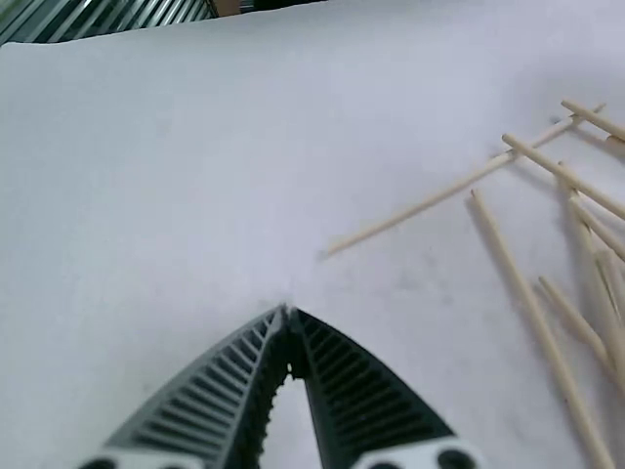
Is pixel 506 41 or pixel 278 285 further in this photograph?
pixel 506 41

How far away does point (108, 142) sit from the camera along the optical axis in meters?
0.34

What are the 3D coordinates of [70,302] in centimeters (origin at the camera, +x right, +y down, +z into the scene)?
(-13.9, 3.8, 25.5)

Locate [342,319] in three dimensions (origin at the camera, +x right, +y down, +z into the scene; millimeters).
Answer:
(14, 40, 212)

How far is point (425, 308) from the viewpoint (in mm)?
206

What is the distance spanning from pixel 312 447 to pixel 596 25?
1.050ft

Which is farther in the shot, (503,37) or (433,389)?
(503,37)

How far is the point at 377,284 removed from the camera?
219 mm

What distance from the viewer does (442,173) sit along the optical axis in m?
0.25

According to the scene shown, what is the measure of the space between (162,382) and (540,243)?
0.19m

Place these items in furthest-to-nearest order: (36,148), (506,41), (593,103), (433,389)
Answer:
(36,148) > (506,41) > (593,103) > (433,389)

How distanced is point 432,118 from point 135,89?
0.25 metres

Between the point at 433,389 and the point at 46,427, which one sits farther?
the point at 46,427

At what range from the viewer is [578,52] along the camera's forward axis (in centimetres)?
28.5

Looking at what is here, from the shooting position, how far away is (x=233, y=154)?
0.30 meters

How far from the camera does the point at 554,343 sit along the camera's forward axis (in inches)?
7.20

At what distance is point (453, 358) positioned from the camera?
7.51 inches

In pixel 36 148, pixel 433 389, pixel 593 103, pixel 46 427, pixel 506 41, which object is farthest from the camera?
pixel 36 148

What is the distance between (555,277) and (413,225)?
0.07m

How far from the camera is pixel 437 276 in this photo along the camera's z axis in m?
0.21

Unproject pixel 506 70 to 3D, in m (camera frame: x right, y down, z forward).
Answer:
(0.126, -0.108, 0.290)

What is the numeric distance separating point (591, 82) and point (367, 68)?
5.63 inches

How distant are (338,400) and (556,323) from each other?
13.7 centimetres
